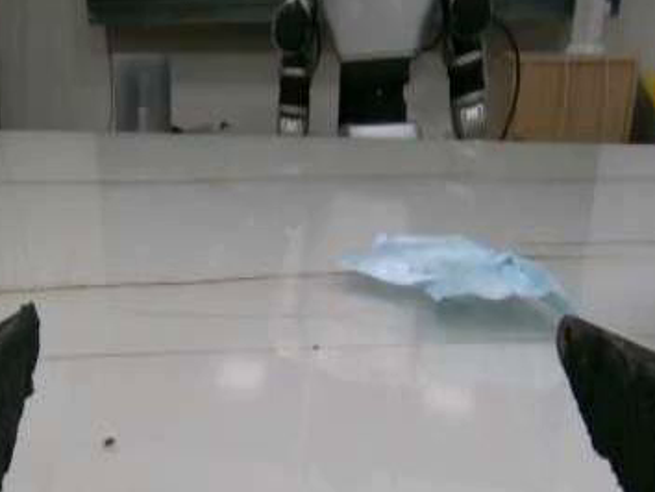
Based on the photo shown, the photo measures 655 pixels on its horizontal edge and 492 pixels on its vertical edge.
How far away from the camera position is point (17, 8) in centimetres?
260.3

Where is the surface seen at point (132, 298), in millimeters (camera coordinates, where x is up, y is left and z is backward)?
(-27, 134, -400)

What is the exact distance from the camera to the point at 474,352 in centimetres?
35.6

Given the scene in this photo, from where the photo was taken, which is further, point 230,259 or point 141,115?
point 141,115

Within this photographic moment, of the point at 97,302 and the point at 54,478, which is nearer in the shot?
the point at 54,478

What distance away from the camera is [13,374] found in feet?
0.33

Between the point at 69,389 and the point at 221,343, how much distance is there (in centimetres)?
9.2

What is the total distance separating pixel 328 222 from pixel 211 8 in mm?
2053

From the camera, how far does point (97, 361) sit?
1.060 feet

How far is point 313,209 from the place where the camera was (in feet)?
1.98

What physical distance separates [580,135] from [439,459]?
220.0 cm

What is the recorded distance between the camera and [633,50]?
2.40m

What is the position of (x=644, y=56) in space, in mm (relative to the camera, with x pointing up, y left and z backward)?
(503, -1128, -2403)

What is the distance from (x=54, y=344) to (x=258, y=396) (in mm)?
132

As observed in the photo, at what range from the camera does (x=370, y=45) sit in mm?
1017

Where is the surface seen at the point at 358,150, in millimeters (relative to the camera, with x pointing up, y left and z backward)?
(100, -41, -882)

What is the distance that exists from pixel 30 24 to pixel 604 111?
233.9cm

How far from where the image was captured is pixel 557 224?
1.909 feet

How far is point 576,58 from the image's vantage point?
87.23 inches

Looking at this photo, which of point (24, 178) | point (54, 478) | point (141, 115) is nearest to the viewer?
point (54, 478)

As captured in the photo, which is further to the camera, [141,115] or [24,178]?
[141,115]

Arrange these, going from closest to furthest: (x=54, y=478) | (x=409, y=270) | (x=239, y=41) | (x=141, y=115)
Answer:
(x=54, y=478) → (x=409, y=270) → (x=141, y=115) → (x=239, y=41)

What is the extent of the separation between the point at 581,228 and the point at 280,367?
0.35 metres
